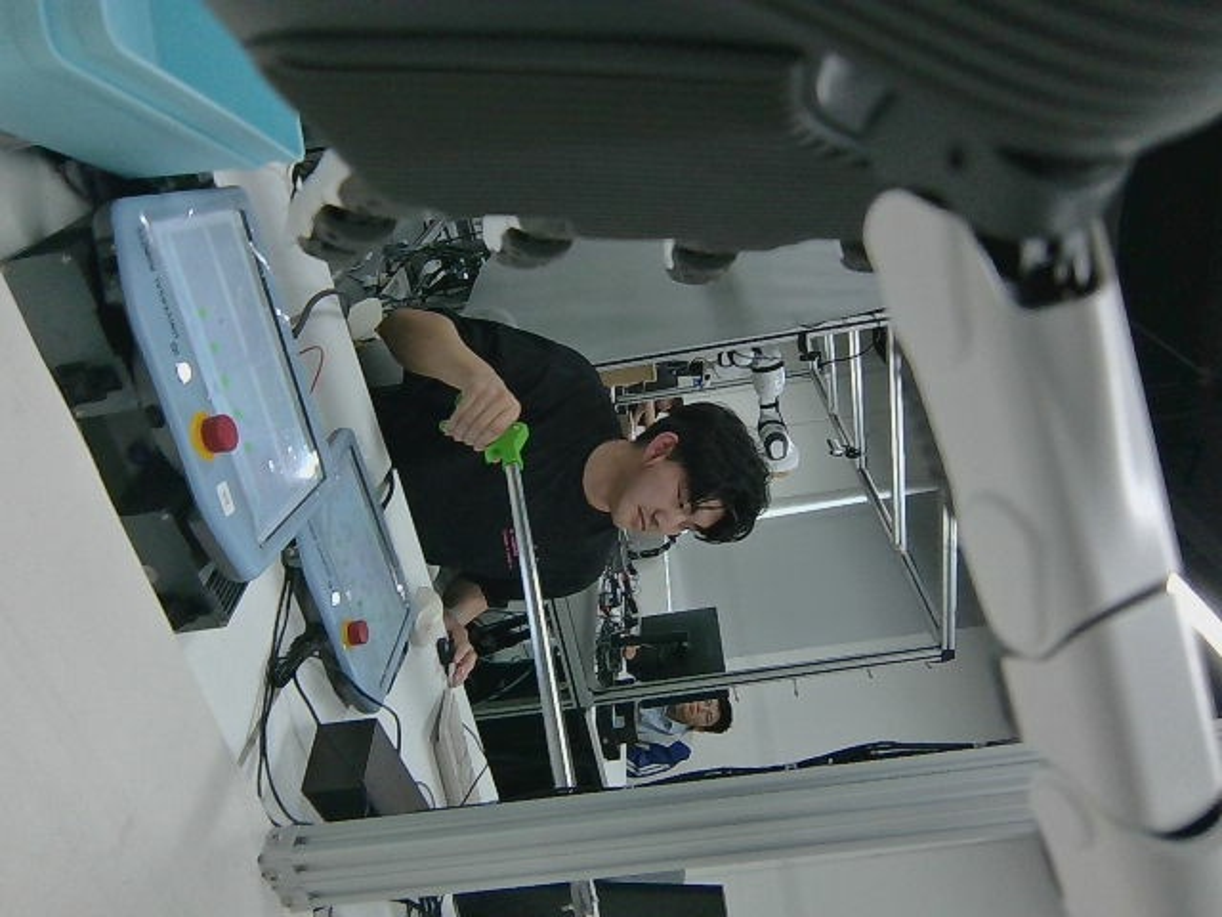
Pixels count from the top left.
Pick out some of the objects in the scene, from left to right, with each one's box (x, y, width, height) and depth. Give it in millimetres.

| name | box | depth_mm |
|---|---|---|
| light blue plastic bin | [0, 0, 304, 178] | 495 |
| metal frame | [260, 745, 779, 164] | 624 |
| black box | [302, 718, 128, 103] | 914 |
| white keyboard | [432, 690, 51, 116] | 1392 |

